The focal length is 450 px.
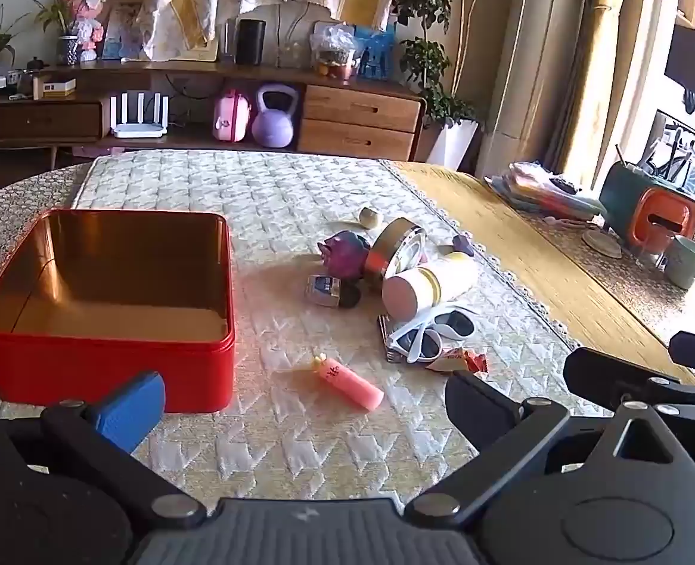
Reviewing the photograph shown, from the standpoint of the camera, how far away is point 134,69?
152.7cm

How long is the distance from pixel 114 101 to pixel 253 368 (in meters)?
1.784

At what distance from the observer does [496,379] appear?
375 millimetres

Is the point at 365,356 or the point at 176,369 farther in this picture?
the point at 365,356

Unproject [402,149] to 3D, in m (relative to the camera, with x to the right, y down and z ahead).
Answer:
(0.248, -0.580, 1.896)

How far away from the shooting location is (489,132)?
1.997 metres

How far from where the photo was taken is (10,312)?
11.00 inches

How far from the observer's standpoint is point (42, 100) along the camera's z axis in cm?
141.8

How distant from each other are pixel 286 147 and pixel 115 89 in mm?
808

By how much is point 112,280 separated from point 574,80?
194.7 centimetres

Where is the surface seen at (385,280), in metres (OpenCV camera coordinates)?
(0.036, -0.002, 0.419)

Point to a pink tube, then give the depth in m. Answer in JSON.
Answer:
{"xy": [351, 383], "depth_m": 0.323}

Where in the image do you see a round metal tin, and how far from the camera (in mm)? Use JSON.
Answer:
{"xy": [394, 249], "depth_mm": 412}

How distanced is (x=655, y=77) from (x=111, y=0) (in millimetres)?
2500

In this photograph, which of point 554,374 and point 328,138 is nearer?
point 554,374

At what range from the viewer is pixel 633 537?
0.044 metres

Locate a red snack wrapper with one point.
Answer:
(460, 363)

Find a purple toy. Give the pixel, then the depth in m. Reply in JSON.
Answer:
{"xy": [347, 252], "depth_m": 0.437}

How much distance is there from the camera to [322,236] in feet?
1.762

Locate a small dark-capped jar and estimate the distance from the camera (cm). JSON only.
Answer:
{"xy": [329, 291], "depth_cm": 41.5}

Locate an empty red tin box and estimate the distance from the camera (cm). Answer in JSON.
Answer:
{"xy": [108, 366], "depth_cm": 24.4}

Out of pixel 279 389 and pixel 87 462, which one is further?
pixel 279 389

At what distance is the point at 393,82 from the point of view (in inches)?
78.65
